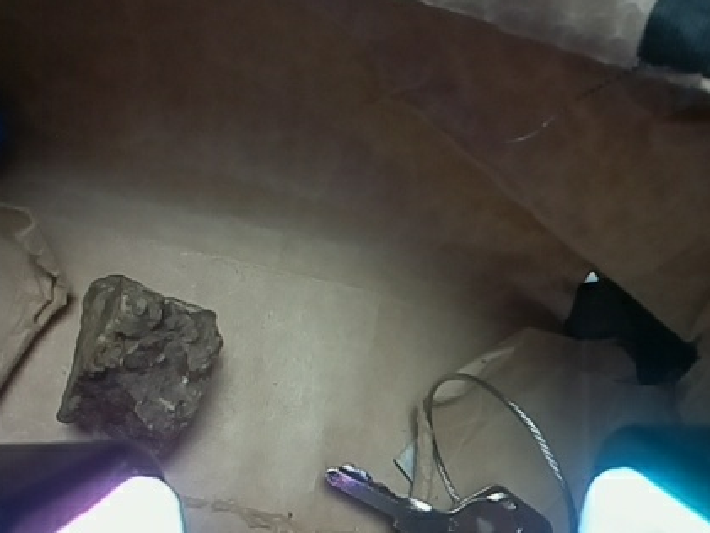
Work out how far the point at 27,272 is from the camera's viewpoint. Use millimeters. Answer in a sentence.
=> Relative to the camera, the point at 27,272 sits at a depth of 127 mm.
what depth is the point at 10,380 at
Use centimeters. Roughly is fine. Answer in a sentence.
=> In this image, the depth of the point at 10,380 is roughly 12 cm.
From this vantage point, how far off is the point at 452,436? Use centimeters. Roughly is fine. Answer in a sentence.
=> Looking through the camera, the point at 452,436 is about 15 cm away.
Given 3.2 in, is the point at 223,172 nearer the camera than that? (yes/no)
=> no
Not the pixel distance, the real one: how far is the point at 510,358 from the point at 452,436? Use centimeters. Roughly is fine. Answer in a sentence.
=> The vector from the point at 510,358 to the point at 452,436 has a length of 3 cm.
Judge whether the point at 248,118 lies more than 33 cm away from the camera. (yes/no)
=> no
